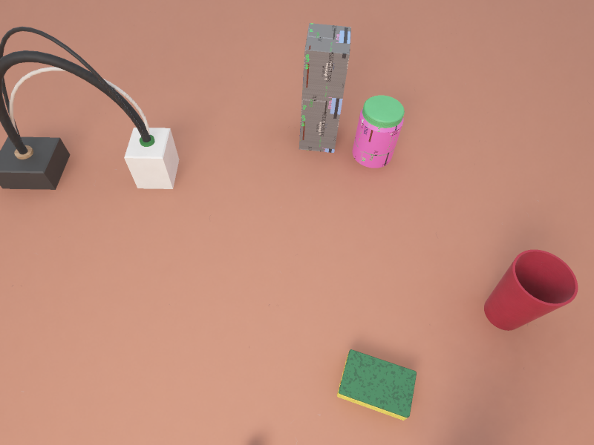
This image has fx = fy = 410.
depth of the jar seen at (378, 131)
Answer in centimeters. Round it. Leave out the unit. 67
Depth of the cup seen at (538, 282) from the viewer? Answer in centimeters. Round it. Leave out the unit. 56
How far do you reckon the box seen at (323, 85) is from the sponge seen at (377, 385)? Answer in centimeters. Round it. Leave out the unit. 44
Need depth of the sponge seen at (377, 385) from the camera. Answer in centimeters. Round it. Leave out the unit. 51
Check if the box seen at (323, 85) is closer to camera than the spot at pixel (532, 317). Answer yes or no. no
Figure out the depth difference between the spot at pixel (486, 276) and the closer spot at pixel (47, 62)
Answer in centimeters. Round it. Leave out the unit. 12
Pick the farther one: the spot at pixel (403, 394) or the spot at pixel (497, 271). spot at pixel (497, 271)
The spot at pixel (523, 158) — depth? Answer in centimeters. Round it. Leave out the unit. 78
